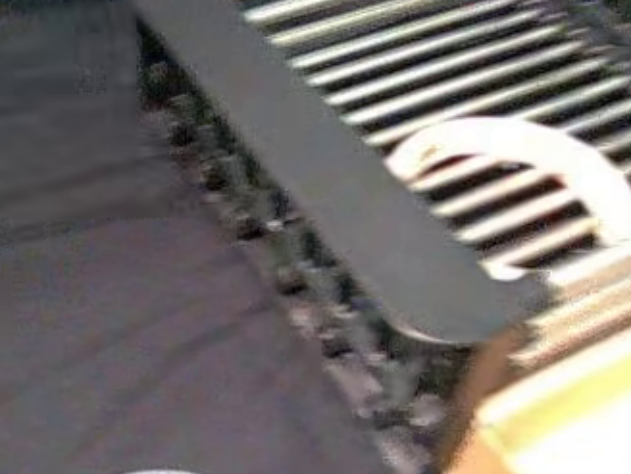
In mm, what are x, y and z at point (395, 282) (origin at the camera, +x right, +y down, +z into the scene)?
(19, 11, 183)

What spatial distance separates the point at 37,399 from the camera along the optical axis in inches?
9.84

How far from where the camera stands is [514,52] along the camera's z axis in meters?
0.40

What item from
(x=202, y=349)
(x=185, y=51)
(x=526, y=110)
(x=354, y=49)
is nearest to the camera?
(x=185, y=51)

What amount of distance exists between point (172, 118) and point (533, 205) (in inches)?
6.27

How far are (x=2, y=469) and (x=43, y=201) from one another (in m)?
0.13

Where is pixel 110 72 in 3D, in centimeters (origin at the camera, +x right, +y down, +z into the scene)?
(-10.4, -8.3, 38.5)

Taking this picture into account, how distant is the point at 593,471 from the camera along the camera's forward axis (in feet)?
0.81

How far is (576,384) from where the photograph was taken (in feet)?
0.77

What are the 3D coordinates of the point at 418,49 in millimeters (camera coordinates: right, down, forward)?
(49, -90, 388)

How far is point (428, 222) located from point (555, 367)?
6.7 cm

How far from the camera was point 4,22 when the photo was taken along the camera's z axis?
41.2 centimetres

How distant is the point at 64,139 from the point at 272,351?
15.2cm

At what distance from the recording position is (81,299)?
0.924 feet

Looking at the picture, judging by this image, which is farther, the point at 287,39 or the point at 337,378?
the point at 287,39

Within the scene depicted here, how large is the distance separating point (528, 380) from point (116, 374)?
137 mm

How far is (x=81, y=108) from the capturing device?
0.36 metres

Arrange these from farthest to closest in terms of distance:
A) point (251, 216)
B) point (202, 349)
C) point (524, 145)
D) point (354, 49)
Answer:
point (354, 49), point (524, 145), point (251, 216), point (202, 349)

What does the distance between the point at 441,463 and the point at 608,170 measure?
0.15 meters

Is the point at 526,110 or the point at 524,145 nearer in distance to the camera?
the point at 524,145

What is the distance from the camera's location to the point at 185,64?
0.24 metres

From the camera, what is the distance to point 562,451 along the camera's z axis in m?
0.25
